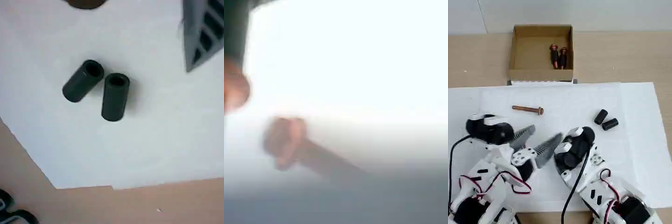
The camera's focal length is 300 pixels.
Query: What distance is the surface at (431, 149) from the camera at? Use inches. Number only.
Result: 9.6
Query: What distance is the surface at (395, 133) from the camera at? Use inches. Number only.
Result: 10.0
Query: What distance is the surface at (304, 110) from the camera at? Use inches. Number only.
Result: 10.7
Query: What distance is the surface at (414, 158) from the camera at? Use inches. Number only.
Result: 9.5
Query: What distance is the surface at (364, 144) from the camera at? Use inches. Number only.
Result: 9.9
